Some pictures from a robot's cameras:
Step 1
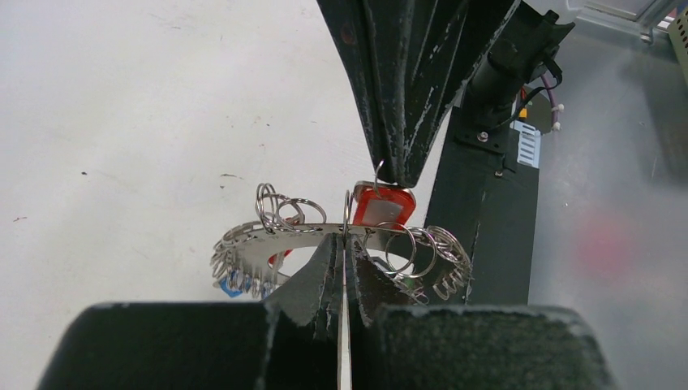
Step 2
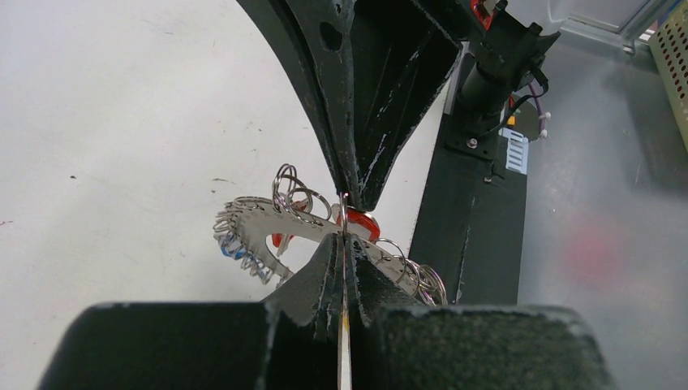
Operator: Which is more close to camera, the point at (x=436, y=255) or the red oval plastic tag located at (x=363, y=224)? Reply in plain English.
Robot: Looks like the red oval plastic tag located at (x=363, y=224).
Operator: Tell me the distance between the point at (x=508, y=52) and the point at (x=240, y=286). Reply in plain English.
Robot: About 38.8 cm apart.
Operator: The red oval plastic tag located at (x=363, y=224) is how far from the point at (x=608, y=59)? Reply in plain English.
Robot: ~67.3 cm
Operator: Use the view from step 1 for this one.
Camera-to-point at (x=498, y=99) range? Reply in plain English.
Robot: About 46.1 cm.
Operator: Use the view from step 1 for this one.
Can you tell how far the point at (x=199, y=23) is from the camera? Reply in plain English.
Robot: Somewhere near 50.7 cm.
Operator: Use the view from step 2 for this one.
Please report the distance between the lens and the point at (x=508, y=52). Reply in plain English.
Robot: Roughly 39.6 cm from the viewpoint.
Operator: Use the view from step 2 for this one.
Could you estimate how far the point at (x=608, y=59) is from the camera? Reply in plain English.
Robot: Maybe 60.5 cm.
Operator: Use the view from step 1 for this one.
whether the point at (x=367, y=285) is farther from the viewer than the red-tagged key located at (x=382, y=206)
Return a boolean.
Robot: False
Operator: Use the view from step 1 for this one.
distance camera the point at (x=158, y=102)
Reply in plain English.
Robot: Its depth is about 44.1 cm.
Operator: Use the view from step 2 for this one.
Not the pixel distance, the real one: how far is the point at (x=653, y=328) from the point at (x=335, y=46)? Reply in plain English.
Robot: About 48.5 cm, straight-line.
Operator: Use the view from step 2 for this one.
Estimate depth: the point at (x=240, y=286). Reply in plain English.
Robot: It's roughly 35.6 cm from the lens.
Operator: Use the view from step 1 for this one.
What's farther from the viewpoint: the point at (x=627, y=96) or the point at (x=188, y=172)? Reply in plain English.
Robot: I'd go with the point at (x=627, y=96).
